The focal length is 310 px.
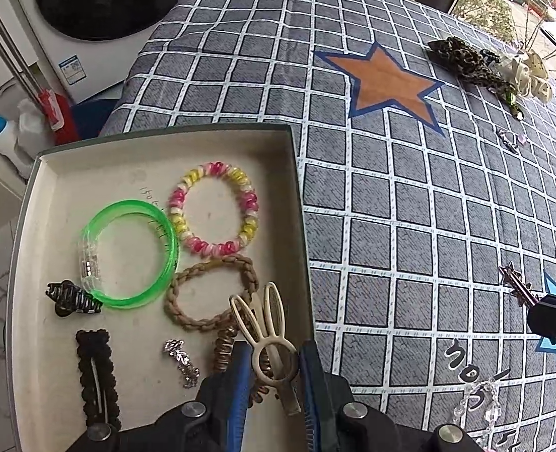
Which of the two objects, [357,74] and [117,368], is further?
[357,74]

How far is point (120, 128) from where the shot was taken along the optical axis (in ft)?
0.82

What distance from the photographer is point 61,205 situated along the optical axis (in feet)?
0.72

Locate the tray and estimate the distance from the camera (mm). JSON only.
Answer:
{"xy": [30, 208], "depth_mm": 192}

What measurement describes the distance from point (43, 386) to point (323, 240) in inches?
9.79

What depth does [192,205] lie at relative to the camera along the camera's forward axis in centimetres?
22.6

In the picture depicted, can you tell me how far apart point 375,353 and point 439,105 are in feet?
0.94

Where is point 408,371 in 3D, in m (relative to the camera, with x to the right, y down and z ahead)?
(0.099, 0.106, 0.199)

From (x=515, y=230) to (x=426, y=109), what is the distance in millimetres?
162

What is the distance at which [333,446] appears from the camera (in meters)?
0.06

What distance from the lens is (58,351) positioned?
0.17 meters

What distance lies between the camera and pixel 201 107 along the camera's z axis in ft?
0.90

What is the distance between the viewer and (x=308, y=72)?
0.986 ft

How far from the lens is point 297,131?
267 mm

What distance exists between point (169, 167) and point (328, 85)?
0.18 metres

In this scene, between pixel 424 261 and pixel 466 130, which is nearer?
pixel 424 261

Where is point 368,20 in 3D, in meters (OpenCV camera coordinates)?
(0.129, -0.304, 0.369)

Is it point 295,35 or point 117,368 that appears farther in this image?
point 295,35
